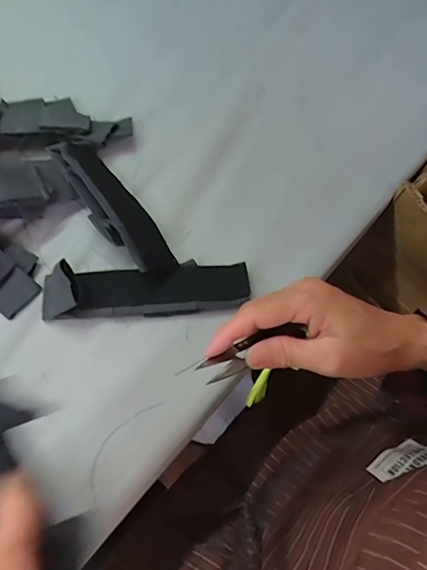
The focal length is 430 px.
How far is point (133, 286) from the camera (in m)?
0.384
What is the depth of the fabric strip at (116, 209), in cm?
43.9
